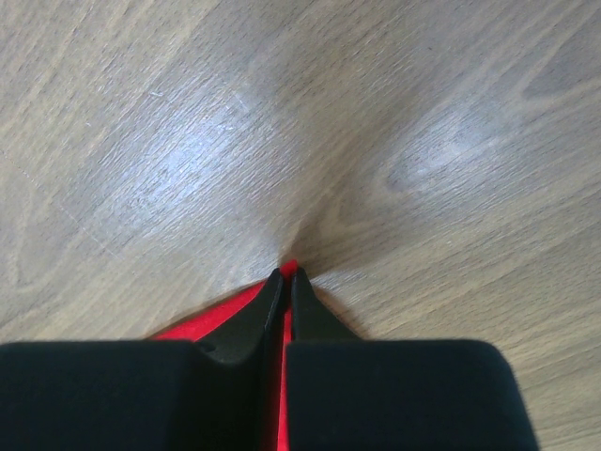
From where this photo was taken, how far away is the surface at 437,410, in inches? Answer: Approximately 1.2 in.
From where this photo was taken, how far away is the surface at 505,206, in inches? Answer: Approximately 5.1 in.
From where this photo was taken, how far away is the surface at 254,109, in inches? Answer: Approximately 4.8 in.
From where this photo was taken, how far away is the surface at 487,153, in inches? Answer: Approximately 4.8 in.
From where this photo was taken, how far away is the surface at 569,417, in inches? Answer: Approximately 7.0 in.
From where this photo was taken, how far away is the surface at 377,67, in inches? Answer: Approximately 4.4 in.
